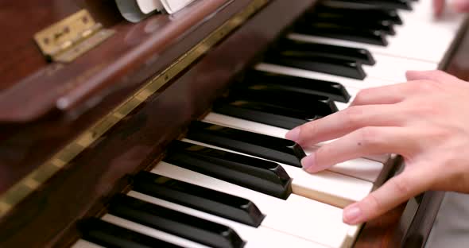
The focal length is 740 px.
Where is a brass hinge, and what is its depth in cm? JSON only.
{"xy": [71, 36], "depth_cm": 45.3}
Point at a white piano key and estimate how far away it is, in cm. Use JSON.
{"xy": [329, 180], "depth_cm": 49.9}
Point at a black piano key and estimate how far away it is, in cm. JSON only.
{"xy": [198, 199], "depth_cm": 48.8}
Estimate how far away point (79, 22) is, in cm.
46.1
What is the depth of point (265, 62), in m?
0.655
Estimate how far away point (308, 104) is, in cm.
57.0
